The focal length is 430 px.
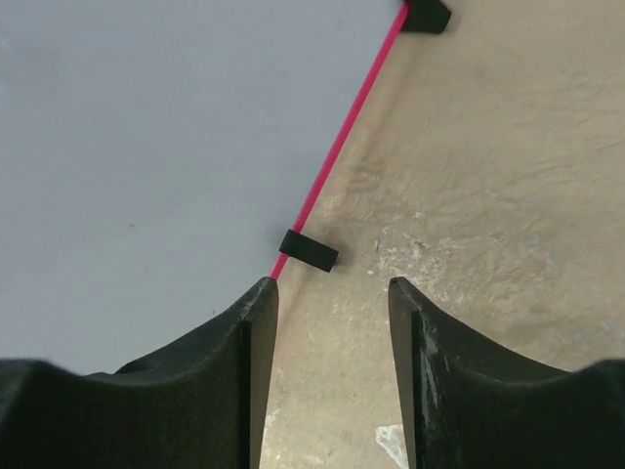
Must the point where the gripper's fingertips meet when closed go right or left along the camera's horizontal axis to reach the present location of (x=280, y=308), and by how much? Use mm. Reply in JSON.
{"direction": "left", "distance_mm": 26}

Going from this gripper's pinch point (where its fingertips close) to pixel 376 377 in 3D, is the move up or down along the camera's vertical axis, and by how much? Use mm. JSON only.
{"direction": "down", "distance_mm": 46}

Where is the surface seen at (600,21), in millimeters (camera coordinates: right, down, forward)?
(143, -106, 201)

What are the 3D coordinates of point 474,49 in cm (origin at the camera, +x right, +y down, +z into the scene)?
(9.0, -10.3, 23.1)

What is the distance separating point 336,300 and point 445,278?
6.2 centimetres

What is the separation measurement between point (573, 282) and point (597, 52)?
0.375 ft

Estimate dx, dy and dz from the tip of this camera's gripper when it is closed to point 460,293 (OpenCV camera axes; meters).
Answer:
(0.067, 0.001, 0.059)

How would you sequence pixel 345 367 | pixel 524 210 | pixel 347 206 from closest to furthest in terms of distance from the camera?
pixel 524 210, pixel 345 367, pixel 347 206

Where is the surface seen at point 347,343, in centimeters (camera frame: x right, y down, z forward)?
(1.9, 5.9, 23.0)

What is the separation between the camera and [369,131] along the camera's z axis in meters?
0.252

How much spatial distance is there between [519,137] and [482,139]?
0.69 inches

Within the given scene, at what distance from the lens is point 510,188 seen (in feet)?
0.674

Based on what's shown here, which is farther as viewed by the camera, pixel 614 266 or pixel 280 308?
pixel 280 308

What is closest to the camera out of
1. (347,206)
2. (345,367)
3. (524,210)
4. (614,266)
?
(614,266)

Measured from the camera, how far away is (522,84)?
213mm

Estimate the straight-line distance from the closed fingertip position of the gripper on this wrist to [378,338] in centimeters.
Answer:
8.4

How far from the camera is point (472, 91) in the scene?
226mm

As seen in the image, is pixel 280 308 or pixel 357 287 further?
pixel 280 308

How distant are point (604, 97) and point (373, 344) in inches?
6.54

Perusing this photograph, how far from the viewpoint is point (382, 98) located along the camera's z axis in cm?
25.2

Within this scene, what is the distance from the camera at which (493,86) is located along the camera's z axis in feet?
0.724

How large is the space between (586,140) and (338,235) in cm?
13.5

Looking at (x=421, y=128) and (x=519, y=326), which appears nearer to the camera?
(x=519, y=326)

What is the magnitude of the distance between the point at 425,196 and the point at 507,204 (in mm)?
42

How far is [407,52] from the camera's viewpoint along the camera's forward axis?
0.251 metres

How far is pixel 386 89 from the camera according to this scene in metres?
0.252

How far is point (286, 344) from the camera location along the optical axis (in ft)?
0.813
